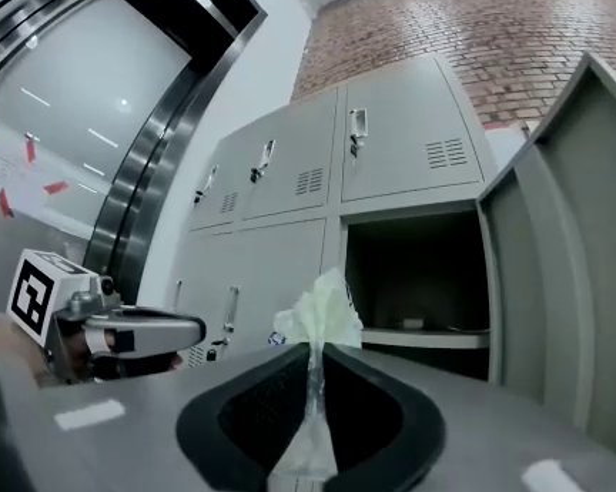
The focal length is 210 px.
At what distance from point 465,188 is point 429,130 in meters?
0.153

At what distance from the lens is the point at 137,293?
0.593 meters

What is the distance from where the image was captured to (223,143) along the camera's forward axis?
0.830 m

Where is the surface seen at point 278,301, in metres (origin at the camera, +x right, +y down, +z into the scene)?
(-0.059, 0.111, 0.423)

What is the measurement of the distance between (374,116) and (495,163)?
0.290 metres

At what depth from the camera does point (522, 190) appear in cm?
17.4

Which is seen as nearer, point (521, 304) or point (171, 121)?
point (521, 304)

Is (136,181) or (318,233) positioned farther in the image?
(136,181)

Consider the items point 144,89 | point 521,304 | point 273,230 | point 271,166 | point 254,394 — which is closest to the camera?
point 254,394

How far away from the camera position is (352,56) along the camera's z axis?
127.3 centimetres

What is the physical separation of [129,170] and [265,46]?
1.326 metres

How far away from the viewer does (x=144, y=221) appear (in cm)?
63.2

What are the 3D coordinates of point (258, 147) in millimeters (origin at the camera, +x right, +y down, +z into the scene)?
(-164, -320, 660)

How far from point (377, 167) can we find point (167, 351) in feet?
1.421

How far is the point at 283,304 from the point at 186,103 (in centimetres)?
103.0

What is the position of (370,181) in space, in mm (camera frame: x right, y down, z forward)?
(120, -126, 399)

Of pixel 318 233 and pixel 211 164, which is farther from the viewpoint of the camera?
pixel 211 164

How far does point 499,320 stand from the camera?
21.8 cm

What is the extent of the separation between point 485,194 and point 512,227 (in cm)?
7.6

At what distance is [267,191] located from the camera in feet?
1.818

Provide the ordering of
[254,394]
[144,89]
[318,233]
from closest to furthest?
[254,394] → [318,233] → [144,89]

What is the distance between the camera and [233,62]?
95.3cm

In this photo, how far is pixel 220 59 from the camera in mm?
888
